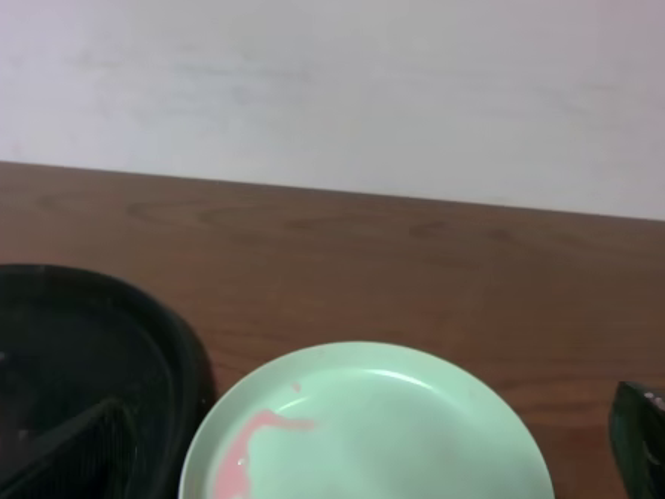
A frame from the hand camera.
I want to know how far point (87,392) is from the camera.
Approximately 319mm

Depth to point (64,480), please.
Approximately 78mm

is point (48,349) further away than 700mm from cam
No

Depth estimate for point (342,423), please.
Approximately 294mm

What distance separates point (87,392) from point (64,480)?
Approximately 273mm

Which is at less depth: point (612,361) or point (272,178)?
Point (612,361)

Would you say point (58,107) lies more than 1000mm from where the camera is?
No

